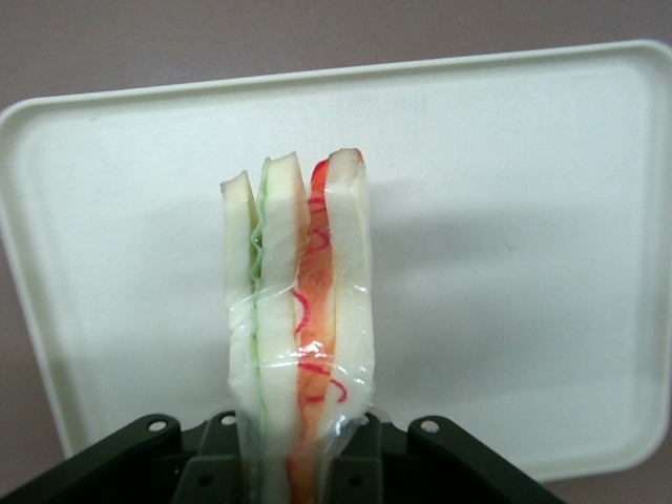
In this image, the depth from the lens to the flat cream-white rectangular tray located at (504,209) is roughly 24.0 centimetres.
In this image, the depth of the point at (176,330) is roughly 24.3 centimetres.
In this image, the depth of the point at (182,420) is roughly 25.5 centimetres.
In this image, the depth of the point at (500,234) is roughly 24.3 centimetres.
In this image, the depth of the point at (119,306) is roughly 23.8 centimetres.
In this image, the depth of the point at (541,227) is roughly 24.4 centimetres.
